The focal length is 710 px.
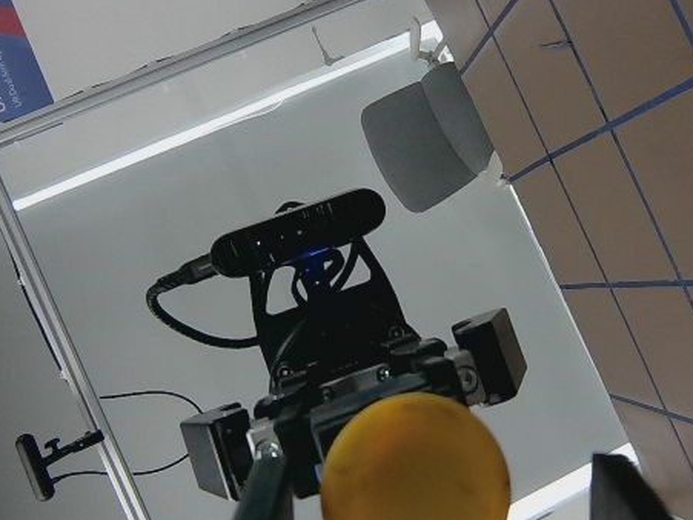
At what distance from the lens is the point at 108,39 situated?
262.7cm

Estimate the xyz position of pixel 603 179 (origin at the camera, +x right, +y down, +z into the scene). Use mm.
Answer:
(385, -121, 1050)

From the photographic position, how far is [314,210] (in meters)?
0.35

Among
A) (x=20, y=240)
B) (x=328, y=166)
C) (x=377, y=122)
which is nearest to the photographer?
(x=20, y=240)

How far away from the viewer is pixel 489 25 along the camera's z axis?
1191 mm

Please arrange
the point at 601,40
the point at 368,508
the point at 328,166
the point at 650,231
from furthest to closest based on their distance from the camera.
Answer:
1. the point at 328,166
2. the point at 650,231
3. the point at 601,40
4. the point at 368,508

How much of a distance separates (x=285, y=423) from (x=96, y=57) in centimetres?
266.8

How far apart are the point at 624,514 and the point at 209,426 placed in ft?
0.53

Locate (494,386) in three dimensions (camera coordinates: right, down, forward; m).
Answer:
(0.053, 0.046, 0.257)

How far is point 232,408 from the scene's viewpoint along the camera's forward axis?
27.6 centimetres

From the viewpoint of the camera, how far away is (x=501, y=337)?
26.5 centimetres

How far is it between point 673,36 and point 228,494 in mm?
708

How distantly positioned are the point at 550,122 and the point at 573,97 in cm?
10.7

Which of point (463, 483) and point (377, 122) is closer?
point (463, 483)

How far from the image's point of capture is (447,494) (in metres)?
0.15

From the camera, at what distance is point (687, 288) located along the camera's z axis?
3.135ft

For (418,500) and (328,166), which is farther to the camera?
(328,166)

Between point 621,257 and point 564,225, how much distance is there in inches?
6.89

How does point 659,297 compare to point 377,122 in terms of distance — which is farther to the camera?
point 377,122

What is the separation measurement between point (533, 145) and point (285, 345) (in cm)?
101.4

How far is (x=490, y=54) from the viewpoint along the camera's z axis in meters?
1.24

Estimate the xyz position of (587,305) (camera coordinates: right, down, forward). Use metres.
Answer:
(0.457, 0.086, 1.337)

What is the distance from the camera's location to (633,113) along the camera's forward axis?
2.921 ft
